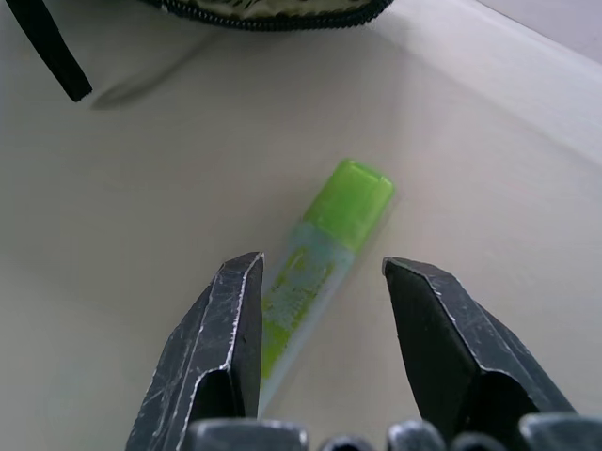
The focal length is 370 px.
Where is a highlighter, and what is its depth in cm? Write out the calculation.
Location: (348, 197)
Endpoints: (280, 268), (329, 298)
Apparent size = √((329 - 280)² + (298 - 268)²) = 57 px
Physical size ≈ 2.2 cm
Distance = focal length · physical size / apparent size = 370 · 2.2 / 57 = 14.3 cm
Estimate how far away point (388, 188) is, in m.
0.159
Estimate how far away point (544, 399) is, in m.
0.055
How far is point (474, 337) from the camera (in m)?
0.062
